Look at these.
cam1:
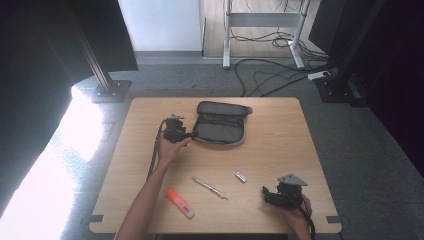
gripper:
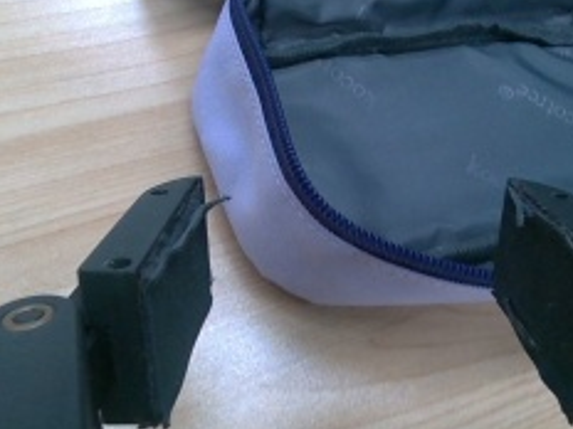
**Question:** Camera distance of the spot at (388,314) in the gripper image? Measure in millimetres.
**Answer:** 161mm

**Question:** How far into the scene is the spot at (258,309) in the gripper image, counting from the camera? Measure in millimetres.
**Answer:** 155mm

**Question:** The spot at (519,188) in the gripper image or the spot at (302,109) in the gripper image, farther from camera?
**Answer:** the spot at (302,109) in the gripper image

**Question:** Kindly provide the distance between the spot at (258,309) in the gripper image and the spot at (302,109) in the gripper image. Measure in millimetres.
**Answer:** 67mm

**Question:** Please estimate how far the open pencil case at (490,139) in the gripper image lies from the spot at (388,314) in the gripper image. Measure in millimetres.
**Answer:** 80mm

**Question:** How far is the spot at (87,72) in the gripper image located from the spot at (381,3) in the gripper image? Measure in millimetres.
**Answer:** 111mm

